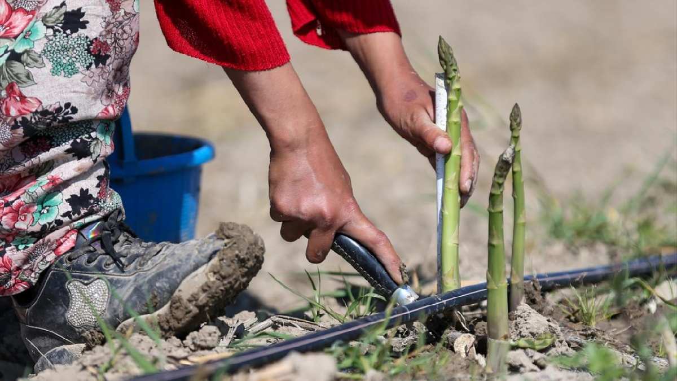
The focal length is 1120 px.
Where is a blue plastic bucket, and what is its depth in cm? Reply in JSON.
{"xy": [158, 181], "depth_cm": 144.5}
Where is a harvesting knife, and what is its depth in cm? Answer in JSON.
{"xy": [372, 270], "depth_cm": 118.1}
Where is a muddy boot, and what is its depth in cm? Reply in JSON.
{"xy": [132, 286], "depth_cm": 112.8}
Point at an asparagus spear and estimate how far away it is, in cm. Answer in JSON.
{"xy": [451, 172], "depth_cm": 120.5}
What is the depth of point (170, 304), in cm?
111.2
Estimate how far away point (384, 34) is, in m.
1.333
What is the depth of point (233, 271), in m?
1.096
